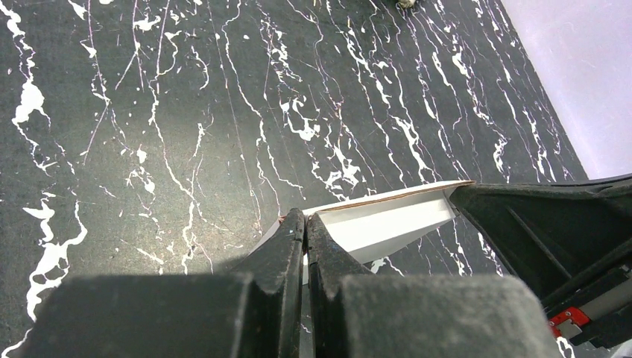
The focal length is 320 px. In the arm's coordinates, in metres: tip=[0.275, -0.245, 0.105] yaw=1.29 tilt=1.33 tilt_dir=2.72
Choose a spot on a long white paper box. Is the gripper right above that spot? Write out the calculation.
Long white paper box: at (375, 223)
Where the gripper would land: (241, 254)
Error right in the picture ≈ 0.050 m
Error up in the picture ≈ 0.007 m
Picture right, in the arm's axes = (cos(yaw), sin(yaw)) = (cos(1.29), sin(1.29)) = (0.277, 0.961)
Picture up, in the arm's axes = (-sin(yaw), cos(yaw)) = (-0.961, 0.277)
Move = error right · picture right + error up · picture up = 0.050 · (0.277, 0.961) + 0.007 · (-0.961, 0.277) = (0.007, 0.050) m
Target = tip + move = (0.275, -0.245) + (0.007, 0.050) = (0.282, -0.195) m
Distance to move = √(0.007² + 0.050²) = 0.050 m
Lined up (within 0.02 m)? 0.050 ≥ 0.02, so no
